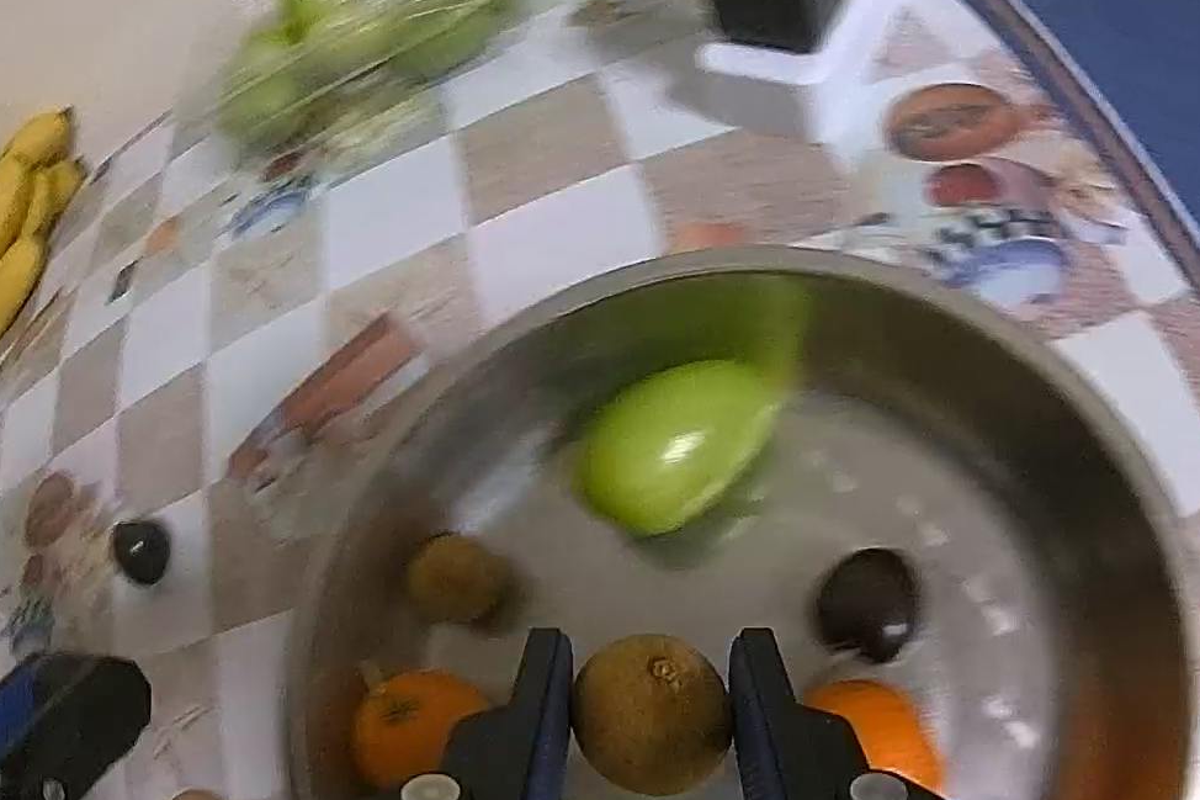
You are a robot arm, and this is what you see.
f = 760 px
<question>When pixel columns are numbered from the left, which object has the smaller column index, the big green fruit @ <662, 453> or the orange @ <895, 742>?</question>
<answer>the big green fruit</answer>
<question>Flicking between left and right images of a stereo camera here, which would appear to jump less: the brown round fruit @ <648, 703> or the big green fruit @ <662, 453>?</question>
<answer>the big green fruit</answer>
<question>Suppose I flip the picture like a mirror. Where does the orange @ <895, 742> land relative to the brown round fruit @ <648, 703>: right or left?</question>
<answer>left</answer>
